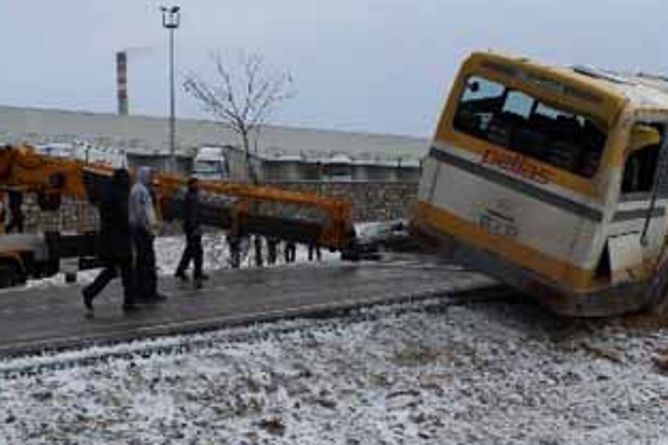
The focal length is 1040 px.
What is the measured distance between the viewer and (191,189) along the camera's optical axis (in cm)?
1684

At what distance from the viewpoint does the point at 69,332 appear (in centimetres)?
1041

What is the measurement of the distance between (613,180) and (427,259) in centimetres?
949

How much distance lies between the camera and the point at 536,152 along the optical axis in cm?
1260

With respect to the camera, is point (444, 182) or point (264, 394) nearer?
point (264, 394)

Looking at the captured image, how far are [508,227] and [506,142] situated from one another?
1.05 meters

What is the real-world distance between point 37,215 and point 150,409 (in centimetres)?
2178

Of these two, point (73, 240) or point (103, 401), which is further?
point (73, 240)

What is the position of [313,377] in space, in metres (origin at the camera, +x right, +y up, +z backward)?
(-0.19, -1.41, -9.47)

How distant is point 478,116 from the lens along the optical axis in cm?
1318

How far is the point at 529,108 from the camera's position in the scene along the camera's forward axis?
12691 mm

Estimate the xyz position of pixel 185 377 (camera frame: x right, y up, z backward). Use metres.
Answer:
(-1.27, -1.32, -8.80)

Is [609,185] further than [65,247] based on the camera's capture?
No

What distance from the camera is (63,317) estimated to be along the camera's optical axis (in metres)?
12.0

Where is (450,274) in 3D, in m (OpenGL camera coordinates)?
(2.00, -0.91, -18.10)

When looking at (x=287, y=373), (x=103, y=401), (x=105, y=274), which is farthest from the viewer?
(x=105, y=274)

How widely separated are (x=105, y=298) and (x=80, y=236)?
6.02 metres

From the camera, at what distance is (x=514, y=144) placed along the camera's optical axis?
12.8m

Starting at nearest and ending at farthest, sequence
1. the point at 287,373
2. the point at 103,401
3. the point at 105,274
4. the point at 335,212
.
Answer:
the point at 103,401 → the point at 287,373 → the point at 105,274 → the point at 335,212

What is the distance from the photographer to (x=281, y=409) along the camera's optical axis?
338 inches

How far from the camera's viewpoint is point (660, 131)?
1277cm

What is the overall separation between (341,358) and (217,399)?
201 centimetres

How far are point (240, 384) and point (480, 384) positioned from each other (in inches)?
104
